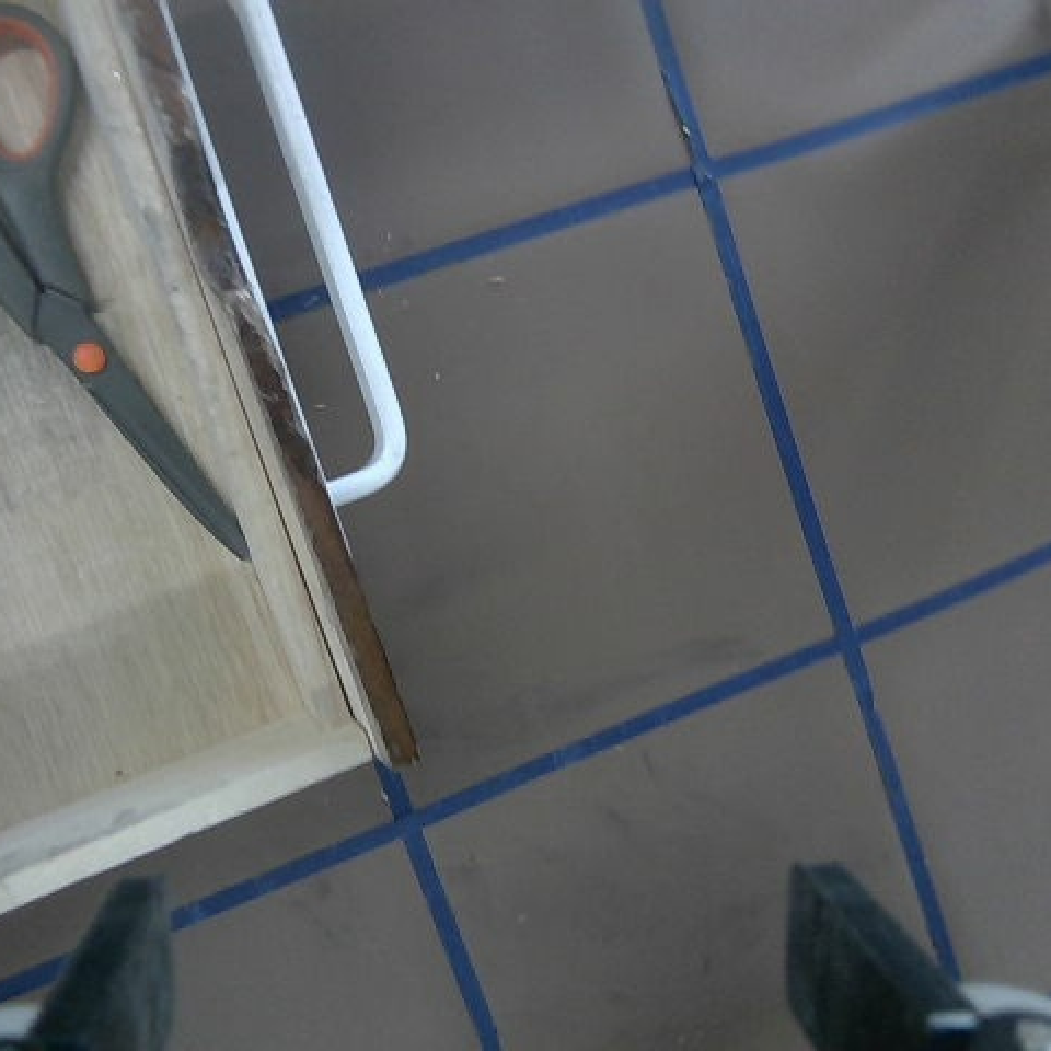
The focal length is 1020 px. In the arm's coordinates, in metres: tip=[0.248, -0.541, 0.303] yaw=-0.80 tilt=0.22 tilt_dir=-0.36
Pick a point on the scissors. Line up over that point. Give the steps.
Scissors: at (1, 231)
Going straight down, the gripper lands at: (349, 721)
Gap right in the picture ≈ -0.098 m
Gap up in the picture ≈ 0.148 m
Picture right, in the arm's axes = (cos(yaw), sin(yaw)) = (cos(-0.80), sin(-0.80)) = (0.697, -0.717)
Picture up, in the arm's axes = (-sin(yaw), cos(yaw)) = (0.717, 0.697)
Move = gap right · picture right + gap up · picture up = -0.098 · (0.697, -0.717) + 0.148 · (0.717, 0.697) = (0.038, 0.173) m
Target = tip + move = (0.248, -0.541) + (0.038, 0.173) = (0.286, -0.368) m
Distance to move = √(0.038² + 0.173²) = 0.177 m
Lined up before the move (within 0.02 m)? 0.177 ≥ 0.02, so no
